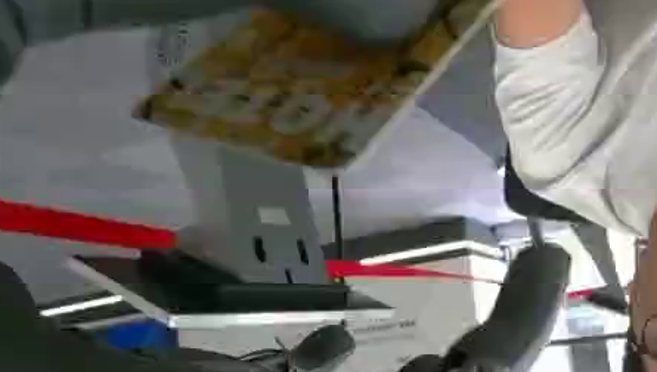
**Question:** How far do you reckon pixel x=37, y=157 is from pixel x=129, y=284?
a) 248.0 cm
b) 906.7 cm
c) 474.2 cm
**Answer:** a

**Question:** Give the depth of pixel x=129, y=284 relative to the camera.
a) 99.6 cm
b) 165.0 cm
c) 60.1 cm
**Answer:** a

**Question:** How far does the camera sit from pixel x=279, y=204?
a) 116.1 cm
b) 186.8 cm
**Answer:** a

